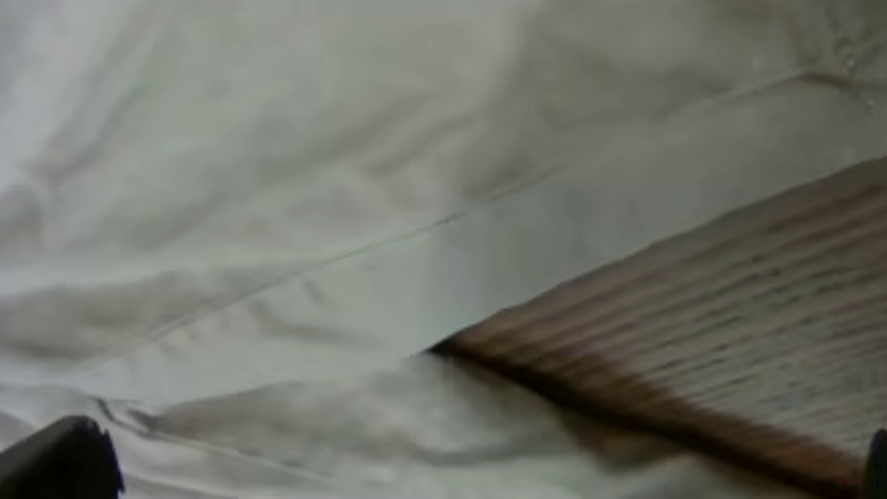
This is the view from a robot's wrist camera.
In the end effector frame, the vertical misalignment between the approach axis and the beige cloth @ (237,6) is 0.016 m up.
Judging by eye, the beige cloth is 0.206 m from the camera.
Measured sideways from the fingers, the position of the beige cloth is 0.060 m to the left.
